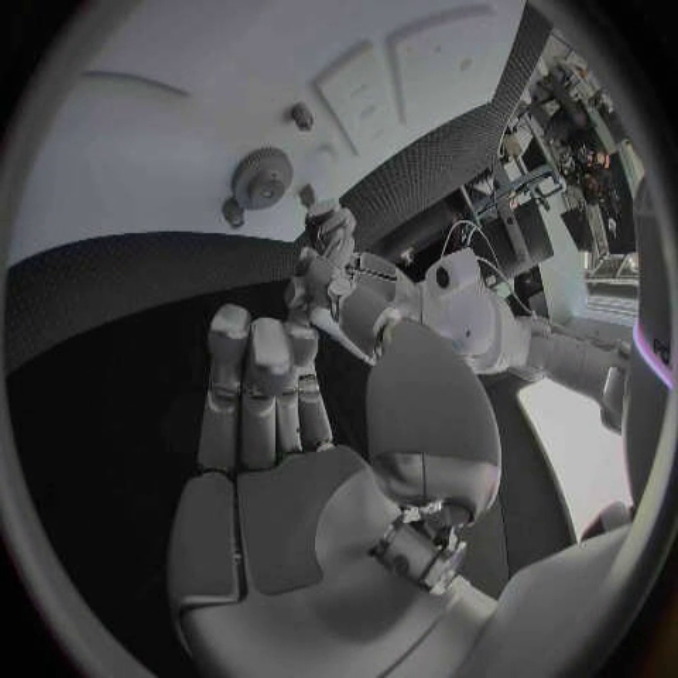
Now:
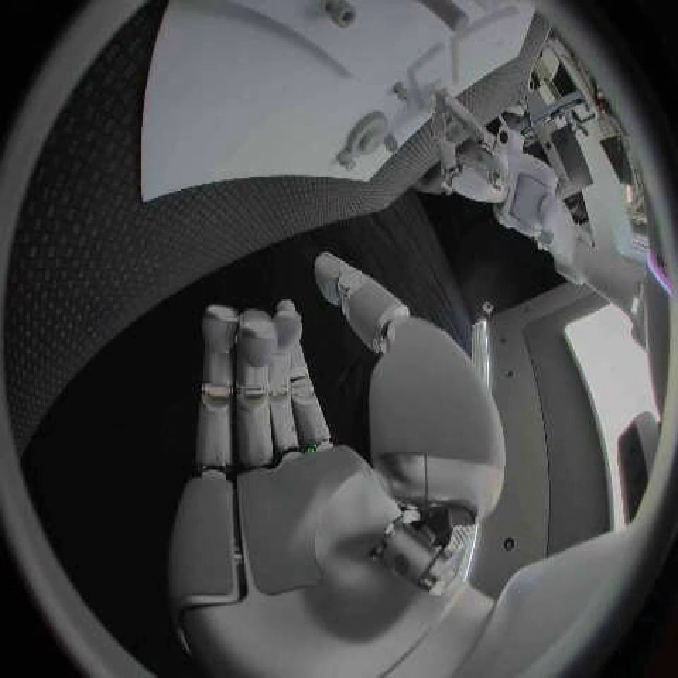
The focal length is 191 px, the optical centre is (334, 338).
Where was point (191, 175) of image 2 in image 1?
out of view
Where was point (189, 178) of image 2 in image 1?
out of view
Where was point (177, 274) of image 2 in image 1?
[49, 329]
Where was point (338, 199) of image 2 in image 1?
[254, 260]
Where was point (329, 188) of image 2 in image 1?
[232, 247]
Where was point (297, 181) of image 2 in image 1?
[172, 238]
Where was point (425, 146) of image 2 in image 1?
[372, 208]
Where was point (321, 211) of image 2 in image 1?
[231, 271]
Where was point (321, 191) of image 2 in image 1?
[219, 250]
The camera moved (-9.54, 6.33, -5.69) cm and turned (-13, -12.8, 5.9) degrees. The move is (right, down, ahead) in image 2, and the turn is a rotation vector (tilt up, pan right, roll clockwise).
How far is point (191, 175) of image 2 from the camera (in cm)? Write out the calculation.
Same point in image 1: out of view, so can't triangulate
Estimated depth ≈ 10.1 cm
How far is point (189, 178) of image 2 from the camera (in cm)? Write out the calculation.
Same point in image 1: out of view, so can't triangulate
Estimated depth ≈ 10.2 cm
